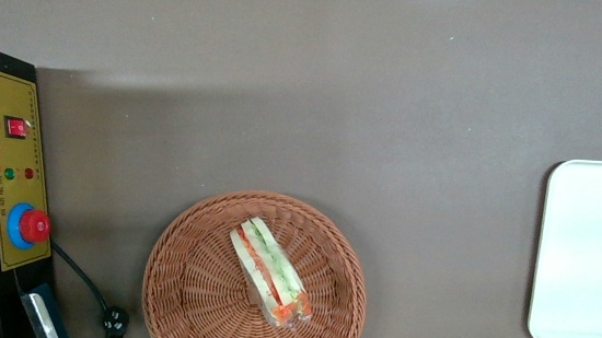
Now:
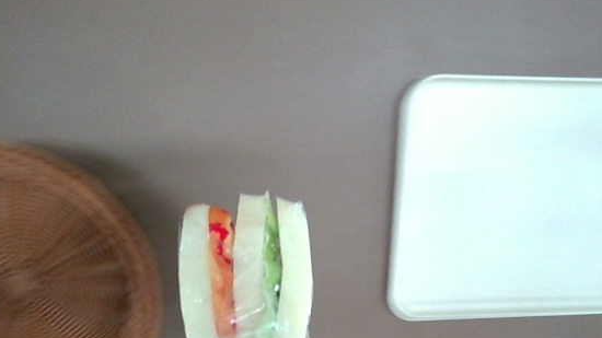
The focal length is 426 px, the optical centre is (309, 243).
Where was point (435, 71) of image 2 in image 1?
[573, 157]
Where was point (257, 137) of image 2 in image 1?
[439, 197]
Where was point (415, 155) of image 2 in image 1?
[555, 216]
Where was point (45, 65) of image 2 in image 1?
[302, 141]
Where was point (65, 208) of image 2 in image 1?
[303, 239]
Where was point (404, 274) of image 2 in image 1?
[540, 307]
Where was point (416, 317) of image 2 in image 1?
out of view
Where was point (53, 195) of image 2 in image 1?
[297, 229]
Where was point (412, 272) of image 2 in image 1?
[546, 307]
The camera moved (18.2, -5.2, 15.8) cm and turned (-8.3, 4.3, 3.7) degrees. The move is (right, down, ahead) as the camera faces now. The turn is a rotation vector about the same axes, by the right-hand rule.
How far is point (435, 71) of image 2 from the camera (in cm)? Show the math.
Match in image 1: (573, 157)
Lens distortion: small
Without the rotation = (573, 157) rotated by (8.3, -4.3, -3.7) degrees = (533, 79)
Disparity in x = 533 − 435 = 98 px
Pixels from centre = 533 − 309 = 224 px
Depth = (focal length × move right − pixels from centre × move ahead) ÷ disparity = (426 × 18.2 − 224 × 15.8) ÷ 98 = (7753.2 − 3539.2) ÷ 98 = 4214 ÷ 98 = 43.0 cm
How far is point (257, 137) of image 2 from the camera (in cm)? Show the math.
Match in image 1: (439, 197)
Lens distortion: small
Without the rotation = (439, 197) rotated by (8.3, -4.3, -3.7) degrees = (403, 127)
Disparity in x = 403 − 257 = 146 px
Pixels from centre = 403 − 309 = 94 px
Depth = (focal length × move right − pixels from centre × move ahead) ÷ disparity = (426 × 18.2 − 94 × 15.8) ÷ 146 = (7753.2 − 1485.2) ÷ 146 = 6268 ÷ 146 = 42.9 cm
